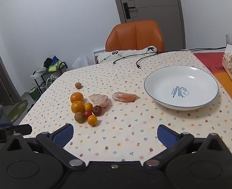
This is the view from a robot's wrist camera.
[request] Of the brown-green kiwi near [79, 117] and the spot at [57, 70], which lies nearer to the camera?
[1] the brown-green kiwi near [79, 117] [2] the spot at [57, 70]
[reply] [1] the brown-green kiwi near [79, 117]
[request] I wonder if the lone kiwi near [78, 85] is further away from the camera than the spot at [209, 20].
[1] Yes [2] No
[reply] [2] No
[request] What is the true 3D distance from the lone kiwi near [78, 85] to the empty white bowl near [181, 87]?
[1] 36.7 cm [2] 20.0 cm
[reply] [1] 36.7 cm
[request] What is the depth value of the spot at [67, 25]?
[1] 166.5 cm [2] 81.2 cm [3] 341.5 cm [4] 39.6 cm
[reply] [1] 166.5 cm
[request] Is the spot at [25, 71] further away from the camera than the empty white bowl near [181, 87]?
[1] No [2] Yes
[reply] [2] Yes
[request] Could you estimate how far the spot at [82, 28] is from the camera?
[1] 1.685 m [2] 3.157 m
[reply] [1] 1.685 m
